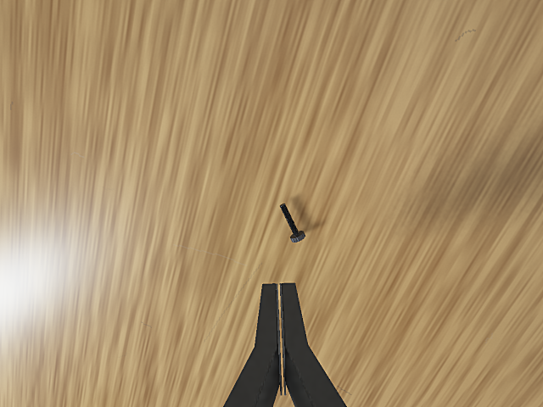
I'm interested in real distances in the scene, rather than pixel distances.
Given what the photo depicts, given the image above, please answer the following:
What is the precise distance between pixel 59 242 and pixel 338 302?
5.99 inches

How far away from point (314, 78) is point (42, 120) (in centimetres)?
12.9

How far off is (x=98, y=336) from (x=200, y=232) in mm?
98

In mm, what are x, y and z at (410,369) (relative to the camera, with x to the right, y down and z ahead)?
(75, 90, 172)

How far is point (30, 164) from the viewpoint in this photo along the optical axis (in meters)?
0.158

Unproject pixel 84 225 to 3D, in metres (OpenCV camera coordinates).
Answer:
(-0.098, 0.012, 0.166)

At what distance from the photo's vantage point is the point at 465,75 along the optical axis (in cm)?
12.5

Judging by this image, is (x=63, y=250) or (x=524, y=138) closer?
(x=524, y=138)

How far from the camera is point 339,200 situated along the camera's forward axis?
14.6 cm

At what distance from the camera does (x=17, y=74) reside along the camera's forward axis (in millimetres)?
145

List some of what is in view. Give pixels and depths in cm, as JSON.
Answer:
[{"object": "bolt", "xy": [292, 225], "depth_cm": 14.8}]

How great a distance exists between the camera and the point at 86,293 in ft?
0.592

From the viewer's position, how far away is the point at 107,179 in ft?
0.513

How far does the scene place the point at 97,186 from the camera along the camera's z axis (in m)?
0.158

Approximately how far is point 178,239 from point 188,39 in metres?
0.093

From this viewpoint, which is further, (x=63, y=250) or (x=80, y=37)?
(x=63, y=250)

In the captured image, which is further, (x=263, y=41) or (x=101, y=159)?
(x=101, y=159)

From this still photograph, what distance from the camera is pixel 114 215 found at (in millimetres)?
162
